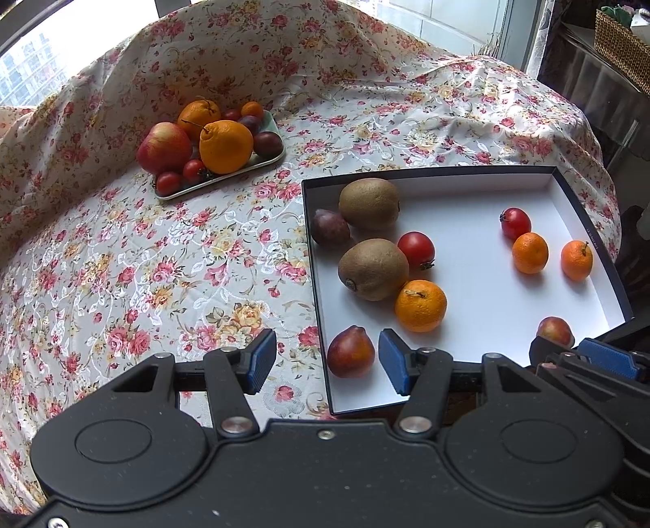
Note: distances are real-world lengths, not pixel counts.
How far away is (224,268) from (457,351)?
232 mm

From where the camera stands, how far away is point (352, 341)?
21.8 centimetres

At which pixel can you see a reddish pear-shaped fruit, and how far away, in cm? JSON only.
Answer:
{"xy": [350, 356], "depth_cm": 21.3}

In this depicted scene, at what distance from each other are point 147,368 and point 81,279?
1.107 feet

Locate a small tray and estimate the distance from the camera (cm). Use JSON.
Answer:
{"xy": [254, 160], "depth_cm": 37.4}

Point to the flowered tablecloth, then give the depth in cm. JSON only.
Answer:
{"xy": [171, 260], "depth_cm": 29.9}

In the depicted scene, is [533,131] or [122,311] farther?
[533,131]

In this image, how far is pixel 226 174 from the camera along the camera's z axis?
350mm

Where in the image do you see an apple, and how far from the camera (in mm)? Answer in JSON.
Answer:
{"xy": [165, 148], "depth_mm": 321}

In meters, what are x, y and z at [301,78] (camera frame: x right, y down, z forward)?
(-0.041, -0.293, 0.414)

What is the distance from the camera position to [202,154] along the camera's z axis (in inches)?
12.85

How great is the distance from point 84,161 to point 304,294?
429 millimetres

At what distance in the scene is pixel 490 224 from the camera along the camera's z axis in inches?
11.74

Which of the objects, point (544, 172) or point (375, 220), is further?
point (544, 172)

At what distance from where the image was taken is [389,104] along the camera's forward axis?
1.431 feet

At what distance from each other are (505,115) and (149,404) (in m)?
0.525

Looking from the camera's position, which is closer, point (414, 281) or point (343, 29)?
point (414, 281)

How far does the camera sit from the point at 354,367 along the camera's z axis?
0.212 meters

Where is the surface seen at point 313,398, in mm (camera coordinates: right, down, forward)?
(-11, 106, 224)

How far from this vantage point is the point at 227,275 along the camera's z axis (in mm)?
286

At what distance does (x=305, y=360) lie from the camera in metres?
0.241
